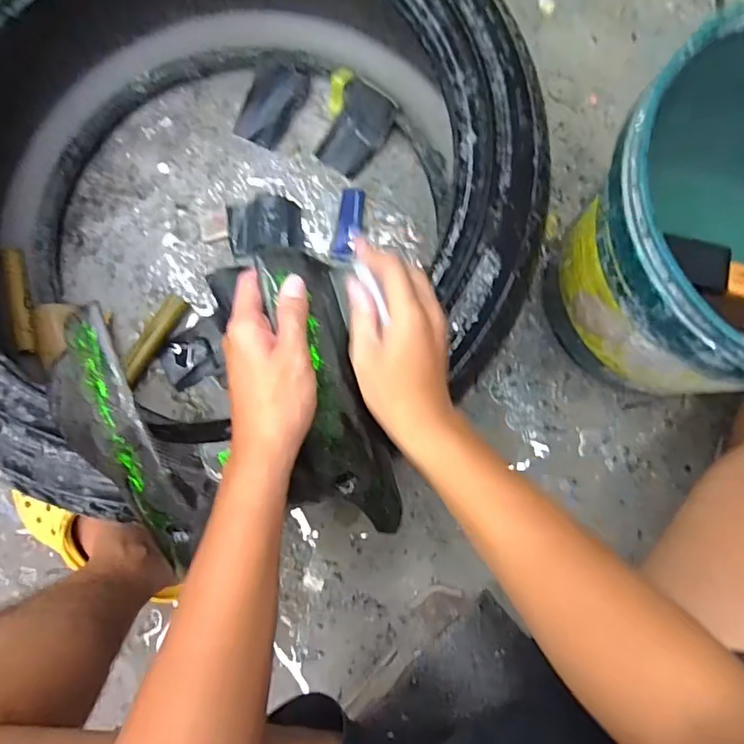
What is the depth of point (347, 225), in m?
0.709
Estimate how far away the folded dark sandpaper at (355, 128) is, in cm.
71.8
